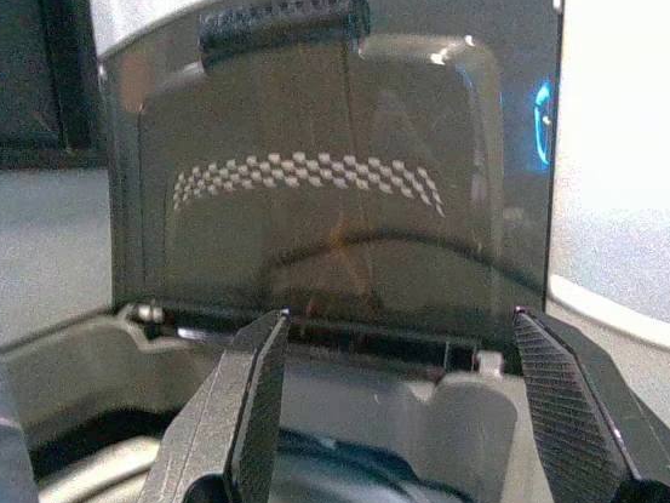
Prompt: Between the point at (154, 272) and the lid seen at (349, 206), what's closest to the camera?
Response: the lid seen at (349, 206)

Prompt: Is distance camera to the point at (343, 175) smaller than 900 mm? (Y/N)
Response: Y

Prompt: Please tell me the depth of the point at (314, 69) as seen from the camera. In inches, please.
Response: 15.4 in

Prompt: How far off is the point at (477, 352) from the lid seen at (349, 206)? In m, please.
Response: 0.153 m

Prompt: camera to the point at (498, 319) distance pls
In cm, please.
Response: 35.1 cm

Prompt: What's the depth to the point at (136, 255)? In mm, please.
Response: 502 mm

